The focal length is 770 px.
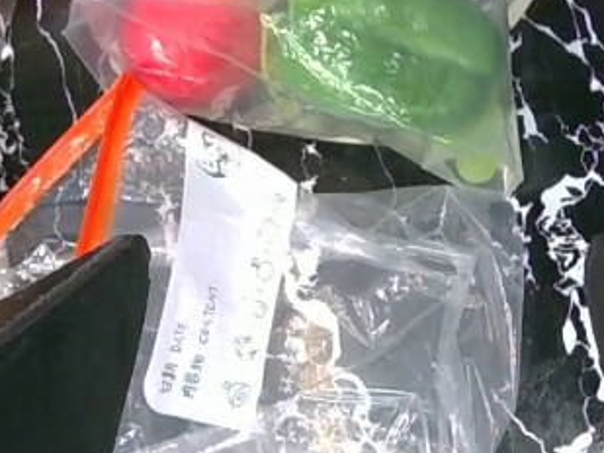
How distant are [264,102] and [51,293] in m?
0.247

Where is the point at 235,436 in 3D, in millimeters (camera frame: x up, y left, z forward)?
(-85, 26, 323)

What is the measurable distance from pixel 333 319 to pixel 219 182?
10.3 centimetres

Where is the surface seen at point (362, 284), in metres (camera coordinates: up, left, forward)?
(-0.027, -0.030, 0.375)

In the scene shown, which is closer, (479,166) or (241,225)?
(479,166)

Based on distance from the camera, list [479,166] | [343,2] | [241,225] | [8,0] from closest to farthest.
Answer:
[343,2] → [479,166] → [241,225] → [8,0]

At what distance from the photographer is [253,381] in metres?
0.327

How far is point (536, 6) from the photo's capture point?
36.2cm

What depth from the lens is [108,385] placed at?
134 mm

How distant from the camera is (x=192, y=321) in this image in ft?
1.066

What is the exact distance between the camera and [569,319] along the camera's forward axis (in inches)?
14.34

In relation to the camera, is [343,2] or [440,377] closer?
[343,2]

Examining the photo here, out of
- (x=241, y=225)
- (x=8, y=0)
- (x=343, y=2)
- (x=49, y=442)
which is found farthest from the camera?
(x=8, y=0)

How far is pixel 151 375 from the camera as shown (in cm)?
31.6

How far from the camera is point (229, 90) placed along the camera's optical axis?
356 millimetres

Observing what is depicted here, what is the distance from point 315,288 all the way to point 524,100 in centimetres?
14.1

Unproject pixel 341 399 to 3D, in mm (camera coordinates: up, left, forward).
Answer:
(-89, -21, 406)

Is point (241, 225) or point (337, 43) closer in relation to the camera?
point (337, 43)

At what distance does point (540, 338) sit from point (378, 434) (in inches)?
3.77

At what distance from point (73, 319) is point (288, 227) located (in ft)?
0.747

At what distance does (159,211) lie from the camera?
0.355 meters

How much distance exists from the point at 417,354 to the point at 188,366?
0.114 meters

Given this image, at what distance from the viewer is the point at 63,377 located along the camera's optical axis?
11.5 centimetres
